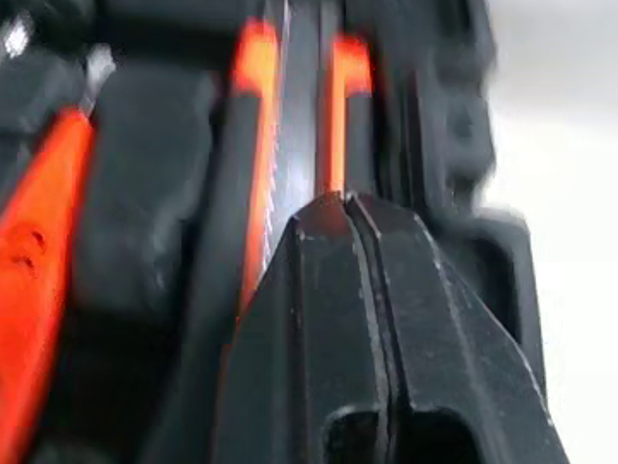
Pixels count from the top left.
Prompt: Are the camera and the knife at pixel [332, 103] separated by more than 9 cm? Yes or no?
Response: Yes

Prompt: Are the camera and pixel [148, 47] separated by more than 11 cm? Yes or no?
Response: Yes

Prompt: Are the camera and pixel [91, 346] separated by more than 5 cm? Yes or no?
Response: Yes

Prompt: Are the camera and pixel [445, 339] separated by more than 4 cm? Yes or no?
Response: Yes

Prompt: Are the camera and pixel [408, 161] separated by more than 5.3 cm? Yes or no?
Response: Yes

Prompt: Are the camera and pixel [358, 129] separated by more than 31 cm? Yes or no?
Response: No

